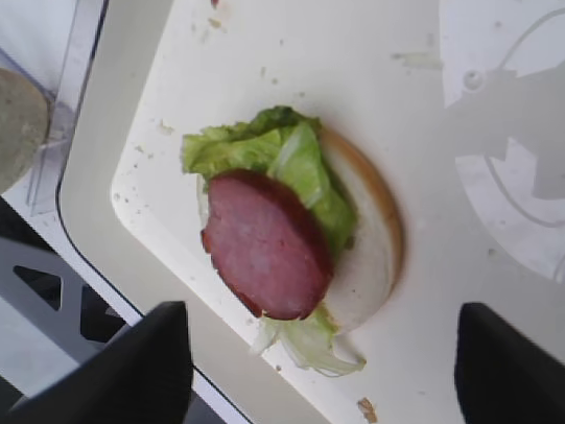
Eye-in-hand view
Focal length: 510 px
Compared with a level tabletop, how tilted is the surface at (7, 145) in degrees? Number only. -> 88
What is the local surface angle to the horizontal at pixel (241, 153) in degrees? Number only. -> 25
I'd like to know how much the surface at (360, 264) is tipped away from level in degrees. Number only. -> 2
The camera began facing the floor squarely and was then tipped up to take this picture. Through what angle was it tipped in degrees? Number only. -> 41
